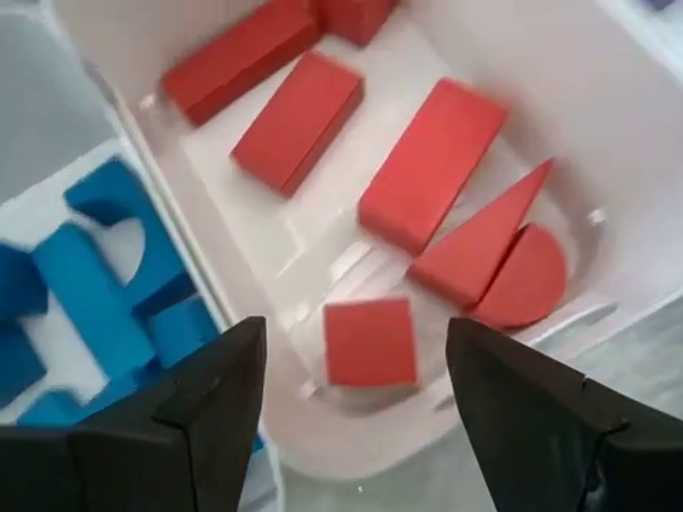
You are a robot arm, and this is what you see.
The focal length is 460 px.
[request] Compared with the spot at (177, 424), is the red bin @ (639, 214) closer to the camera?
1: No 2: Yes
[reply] 1
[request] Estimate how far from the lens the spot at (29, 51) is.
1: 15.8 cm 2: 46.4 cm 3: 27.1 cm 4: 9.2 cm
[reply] 1
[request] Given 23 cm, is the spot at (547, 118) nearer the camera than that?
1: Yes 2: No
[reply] 1
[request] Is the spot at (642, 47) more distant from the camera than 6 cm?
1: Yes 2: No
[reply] 1
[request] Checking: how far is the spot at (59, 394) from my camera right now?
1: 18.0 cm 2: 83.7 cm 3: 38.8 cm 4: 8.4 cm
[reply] 1
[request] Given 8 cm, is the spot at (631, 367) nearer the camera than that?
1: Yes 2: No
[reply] 2
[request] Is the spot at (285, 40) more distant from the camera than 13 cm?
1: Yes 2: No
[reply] 1
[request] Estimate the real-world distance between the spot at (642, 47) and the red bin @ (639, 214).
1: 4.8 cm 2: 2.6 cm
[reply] 1
